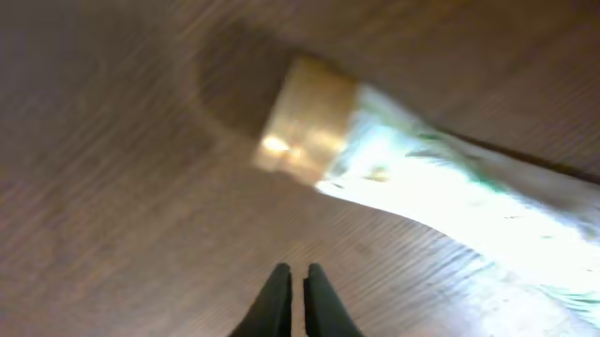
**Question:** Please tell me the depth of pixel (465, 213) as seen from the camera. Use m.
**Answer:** 0.152 m.

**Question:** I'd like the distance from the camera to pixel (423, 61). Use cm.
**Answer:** Roughly 15.2 cm.

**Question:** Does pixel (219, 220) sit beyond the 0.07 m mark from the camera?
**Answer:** yes

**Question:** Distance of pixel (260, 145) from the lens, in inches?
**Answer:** It's roughly 6.2 in from the lens.

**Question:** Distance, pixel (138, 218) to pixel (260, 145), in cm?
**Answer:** That's roughly 7.8 cm.

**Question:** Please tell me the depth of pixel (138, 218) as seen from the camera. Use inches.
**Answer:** Roughly 6.5 in.

